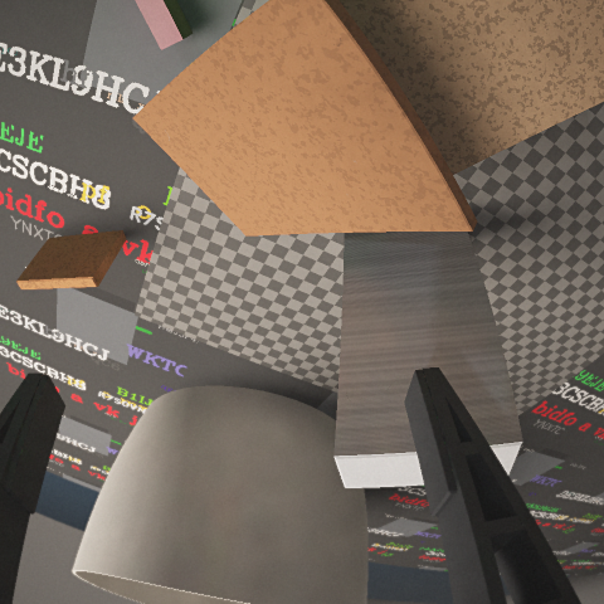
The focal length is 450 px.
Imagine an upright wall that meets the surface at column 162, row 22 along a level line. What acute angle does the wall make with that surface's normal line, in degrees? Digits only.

0

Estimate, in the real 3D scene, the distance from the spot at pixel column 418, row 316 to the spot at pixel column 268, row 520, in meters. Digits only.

0.18

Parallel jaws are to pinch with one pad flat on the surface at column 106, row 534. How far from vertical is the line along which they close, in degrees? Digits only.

89

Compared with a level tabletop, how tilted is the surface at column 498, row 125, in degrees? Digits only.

0

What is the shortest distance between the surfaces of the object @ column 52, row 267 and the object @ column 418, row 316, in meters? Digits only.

0.13

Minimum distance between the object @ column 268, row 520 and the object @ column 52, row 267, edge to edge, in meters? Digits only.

0.14

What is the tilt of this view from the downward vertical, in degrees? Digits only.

44

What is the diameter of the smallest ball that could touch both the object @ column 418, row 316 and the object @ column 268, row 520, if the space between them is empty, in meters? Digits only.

0.14

